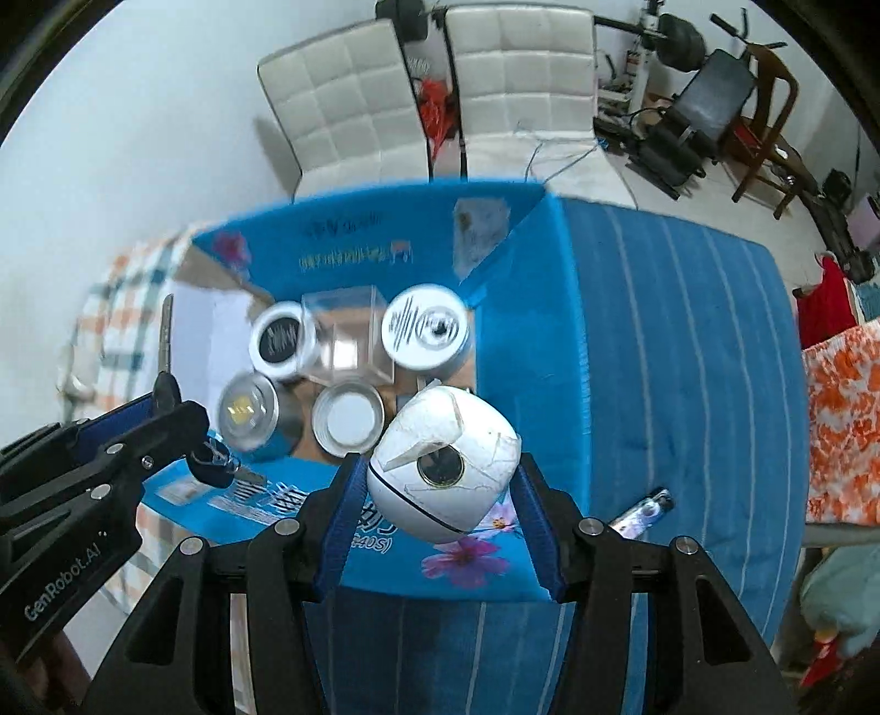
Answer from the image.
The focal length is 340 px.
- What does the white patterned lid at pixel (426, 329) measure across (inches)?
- 2.7 in or so.
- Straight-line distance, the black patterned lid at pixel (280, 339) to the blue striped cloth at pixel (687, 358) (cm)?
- Best guess: 38.1 cm.
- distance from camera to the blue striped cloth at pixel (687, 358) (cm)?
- Approximately 25.6 cm.
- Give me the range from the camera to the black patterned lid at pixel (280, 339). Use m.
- It's roughly 0.288 m from the lens.
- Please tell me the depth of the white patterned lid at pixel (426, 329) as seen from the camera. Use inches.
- The depth is 10.0 in.
